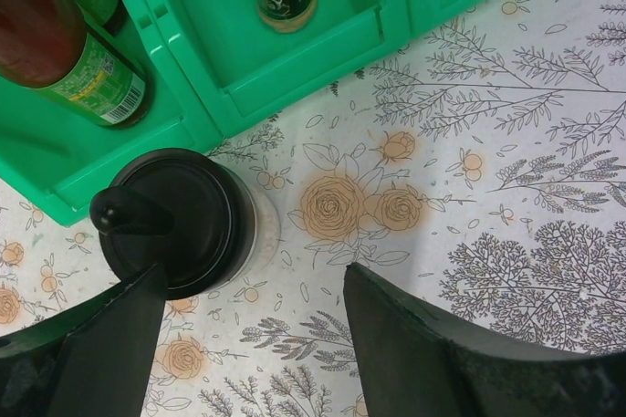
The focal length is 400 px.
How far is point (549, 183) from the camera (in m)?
0.231
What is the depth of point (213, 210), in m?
0.150
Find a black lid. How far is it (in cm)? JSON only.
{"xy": [188, 233], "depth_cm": 15.0}
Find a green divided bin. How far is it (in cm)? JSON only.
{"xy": [231, 68], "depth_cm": 26.8}
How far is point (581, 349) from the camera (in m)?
0.224
